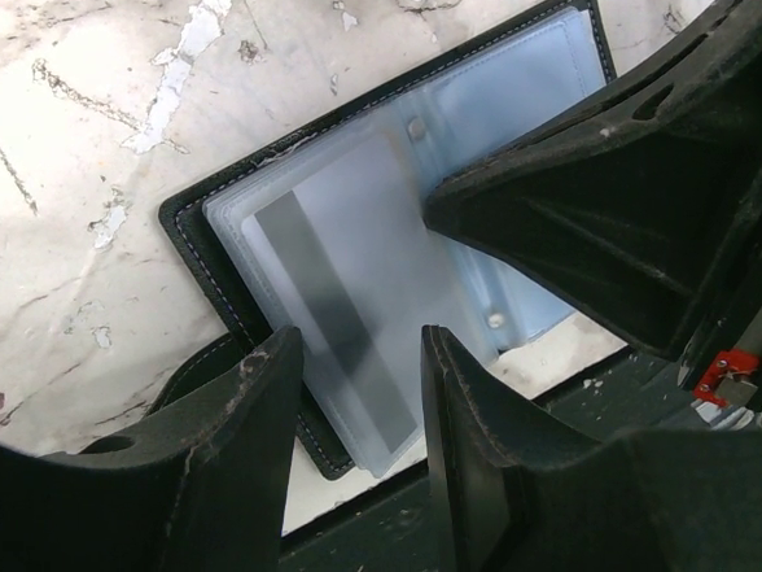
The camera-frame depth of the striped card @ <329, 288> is 6 inches.
